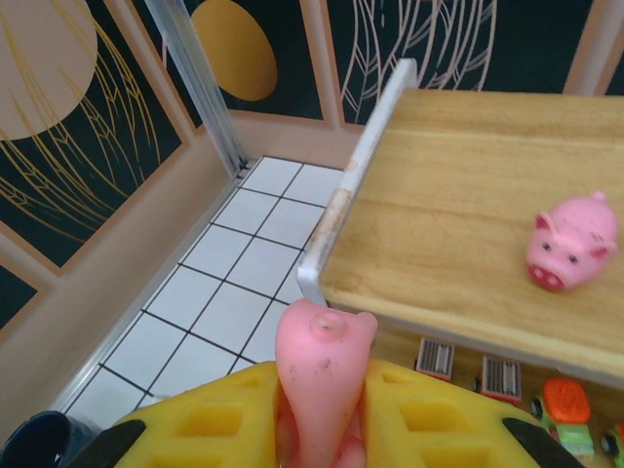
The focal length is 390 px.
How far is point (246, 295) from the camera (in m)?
0.619
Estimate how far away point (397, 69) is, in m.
0.283
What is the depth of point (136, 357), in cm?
58.8
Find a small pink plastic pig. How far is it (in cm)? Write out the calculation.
Pixel: (572, 244)
Edge pixels: (554, 208), (589, 278)
Apparent size = √((589 - 554)² + (278 - 208)²) = 78 px
Actual size ≈ 3.5 cm
Distance = focal length · actual size / apparent size = 390 · 3.5 / 78 = 17.5 cm
